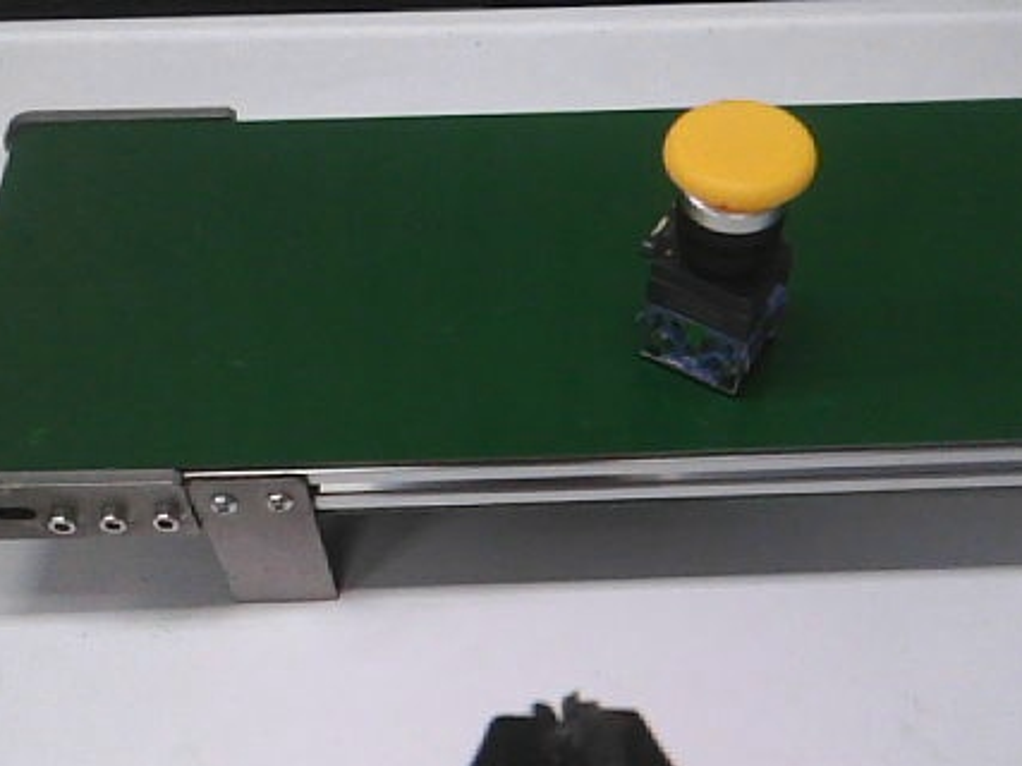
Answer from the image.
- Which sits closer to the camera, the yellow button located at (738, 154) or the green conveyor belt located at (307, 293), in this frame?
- Between the yellow button located at (738, 154) and the green conveyor belt located at (307, 293), the one more in the foreground is the yellow button.
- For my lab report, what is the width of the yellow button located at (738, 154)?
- To fit around the yellow button located at (738, 154), the fingers should spread 39mm.
